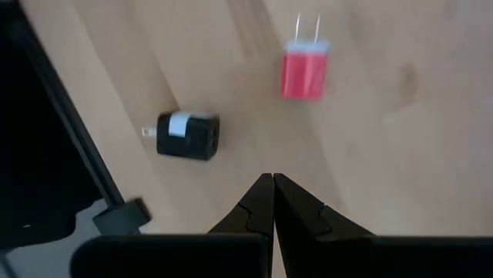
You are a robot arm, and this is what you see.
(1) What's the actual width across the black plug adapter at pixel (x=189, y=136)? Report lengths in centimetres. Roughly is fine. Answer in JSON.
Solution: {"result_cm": 3}
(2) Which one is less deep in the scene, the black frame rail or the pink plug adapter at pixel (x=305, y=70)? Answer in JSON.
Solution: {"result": "pink plug adapter"}
